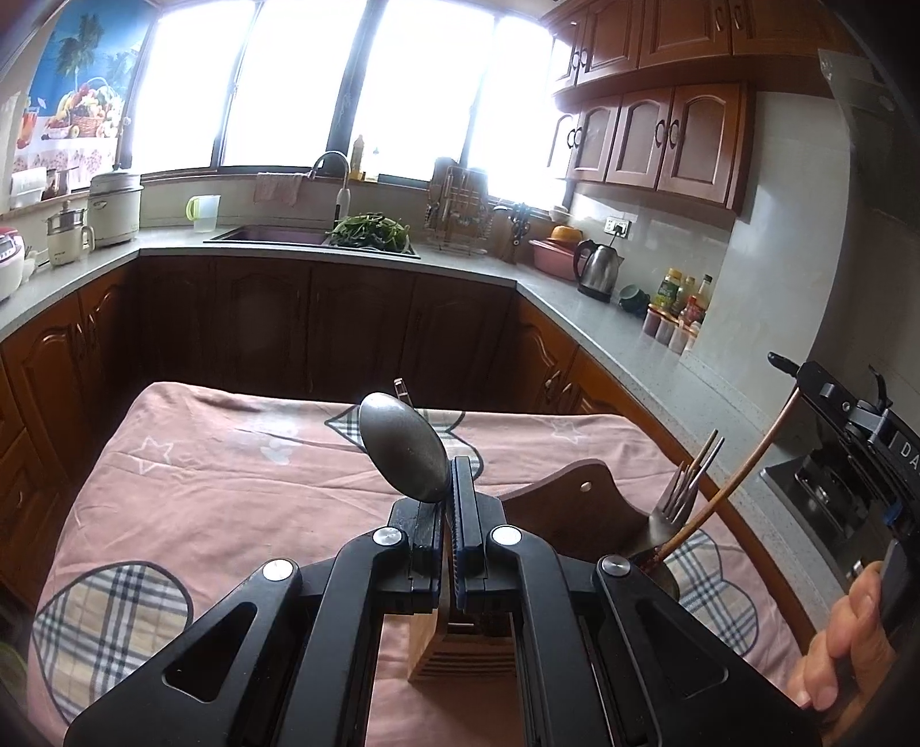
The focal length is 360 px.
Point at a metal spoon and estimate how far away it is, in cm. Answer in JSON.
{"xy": [403, 447], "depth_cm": 9.2}
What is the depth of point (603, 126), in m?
1.081
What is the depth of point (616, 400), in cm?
71.0
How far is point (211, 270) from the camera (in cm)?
99.0
